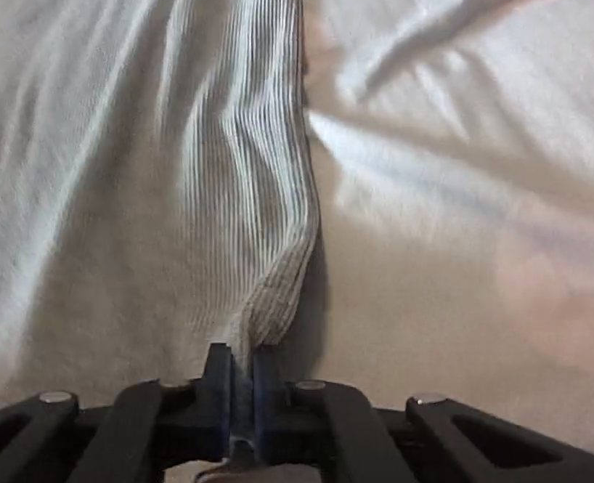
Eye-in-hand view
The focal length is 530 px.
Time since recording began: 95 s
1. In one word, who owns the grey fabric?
Unknown
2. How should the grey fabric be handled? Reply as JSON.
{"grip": "gentle pinch", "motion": "lift slowly", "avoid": "pulling hard or snagging the knit"}
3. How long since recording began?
95 seconds
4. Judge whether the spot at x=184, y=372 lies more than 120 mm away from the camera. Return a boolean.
true
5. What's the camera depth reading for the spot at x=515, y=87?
The spot at x=515, y=87 is at a depth of 219 mm.
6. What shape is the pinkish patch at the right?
Roughly round
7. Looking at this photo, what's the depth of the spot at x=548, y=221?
Measured from the camera, the spot at x=548, y=221 is 190 mm away.
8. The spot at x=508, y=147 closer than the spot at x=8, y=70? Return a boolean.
true
